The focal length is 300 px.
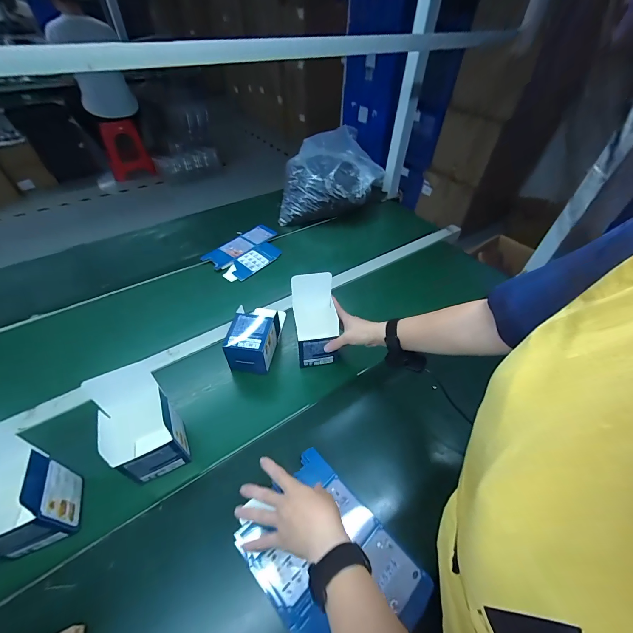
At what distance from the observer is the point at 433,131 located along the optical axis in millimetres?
2053

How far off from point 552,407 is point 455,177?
2108 millimetres

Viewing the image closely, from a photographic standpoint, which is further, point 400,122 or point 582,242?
point 400,122

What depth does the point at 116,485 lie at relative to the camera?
1.562 ft

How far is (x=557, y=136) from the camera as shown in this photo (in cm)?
182.0

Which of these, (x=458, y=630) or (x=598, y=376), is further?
(x=458, y=630)

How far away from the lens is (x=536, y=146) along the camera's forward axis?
6.061 ft

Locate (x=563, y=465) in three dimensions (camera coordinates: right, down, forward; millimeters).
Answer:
(138, 83, 167)

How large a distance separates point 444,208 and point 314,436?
6.961ft

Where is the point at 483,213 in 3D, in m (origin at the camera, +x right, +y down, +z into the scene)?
(1.219, -0.750, 2.187)

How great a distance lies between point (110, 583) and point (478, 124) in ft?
7.80

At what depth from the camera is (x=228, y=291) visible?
806 millimetres

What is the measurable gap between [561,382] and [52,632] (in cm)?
59.9

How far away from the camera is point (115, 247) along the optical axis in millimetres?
898

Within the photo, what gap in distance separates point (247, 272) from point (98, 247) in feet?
1.50

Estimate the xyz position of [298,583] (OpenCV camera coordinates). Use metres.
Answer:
(-0.023, 0.350, 0.391)

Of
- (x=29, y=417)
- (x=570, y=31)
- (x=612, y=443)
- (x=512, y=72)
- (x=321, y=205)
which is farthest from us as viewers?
(x=512, y=72)

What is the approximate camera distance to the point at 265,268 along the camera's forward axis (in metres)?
0.85

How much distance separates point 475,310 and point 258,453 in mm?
416

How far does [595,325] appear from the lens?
206 millimetres

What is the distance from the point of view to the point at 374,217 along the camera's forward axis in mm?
1112

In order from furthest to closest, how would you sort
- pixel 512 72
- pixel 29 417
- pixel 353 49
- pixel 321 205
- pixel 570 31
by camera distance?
pixel 512 72, pixel 570 31, pixel 321 205, pixel 29 417, pixel 353 49

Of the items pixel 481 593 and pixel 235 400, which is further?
pixel 235 400
